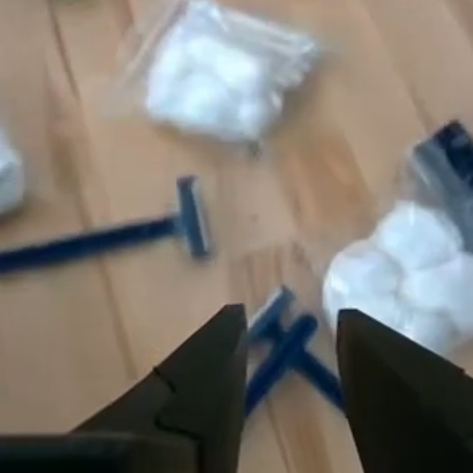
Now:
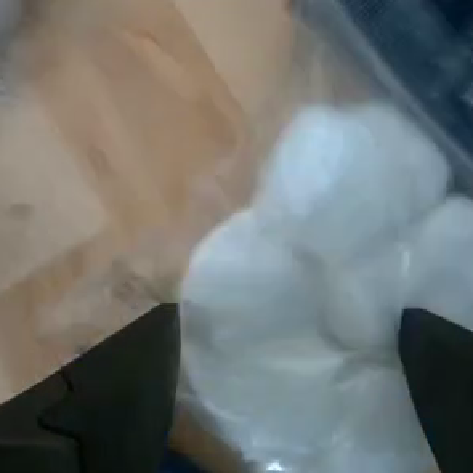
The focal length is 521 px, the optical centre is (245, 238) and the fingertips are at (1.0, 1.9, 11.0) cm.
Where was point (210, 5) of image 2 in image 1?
[364, 145]
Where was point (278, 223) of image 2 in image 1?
[380, 249]
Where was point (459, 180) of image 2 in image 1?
[468, 246]
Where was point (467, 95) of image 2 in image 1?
out of view
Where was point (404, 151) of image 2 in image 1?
[446, 230]
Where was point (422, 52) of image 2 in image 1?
[463, 188]
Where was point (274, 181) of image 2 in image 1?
[381, 231]
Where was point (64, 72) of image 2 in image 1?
[287, 160]
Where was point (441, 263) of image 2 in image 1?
[455, 280]
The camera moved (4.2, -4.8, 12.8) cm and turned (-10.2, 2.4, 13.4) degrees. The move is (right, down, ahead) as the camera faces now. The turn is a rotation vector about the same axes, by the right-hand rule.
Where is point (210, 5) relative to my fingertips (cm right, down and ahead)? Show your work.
Same point in image 1: (364, 145)
Lens distortion: small
Corrected for the turn = (364, 145) rotated by (10.2, -2.4, -13.4) degrees = (310, 23)
Disparity in x = 310 - 210 = 100 px
Pixels from centre = 310 - 245 = 65 px
Depth = (focal length * move right - pixels from centre * move ahead) / disparity = (521 * 4.2 - 65 * 12.8) / 100 = (2188.2 - 832) / 100 = 1356.2 / 100 = 13.6 cm
Right of the camera = (x - centre x) * depth / focal length = (210 - 245) * 13.6 / 521 = -0.9 cm
Down from the camera = (y - centre y) * depth / focal length = (5 - 238) * 13.6 / 521 = -6.1 cm
Offset = (right, down, depth) - fingertips = (-0.9, -6.1, 13.6) - (1.0, 1.9, 11.0) = (-1.9, -8.0, 2.6) cm
Between the fingers? no
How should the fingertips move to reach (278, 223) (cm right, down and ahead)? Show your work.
Same point in image 1: (380, 249)
Lens distortion: small
Corrected for the turn = (380, 249) rotated by (10.2, -2.4, -13.4) degrees = (347, 127)
Disparity in y = 127 - 223 = -96 px
Pixels from centre = 127 - 238 = -111 px
Depth = (focal length * move down - pixels from centre * move ahead) / disparity = (521 * (-4.8) - (-111) * 12.8) / (-96) = (-2500.8 - (-1420.8)) / (-96) = -1080 / (-96) = 11.2 cm
Right of the camera = (x - centre x) * depth / focal length = (278 - 245) * 11.2 / 521 = 0.7 cm
Down from the camera = (y - centre y) * depth / focal length = (223 - 238) * 11.2 / 521 = -0.3 cm
Offset = (right, down, depth) - fingertips = (0.7, -0.3, 11.2) - (1.0, 1.9, 11.0) = (-0.3, -2.2, 0.2) cm
Between the fingers? no
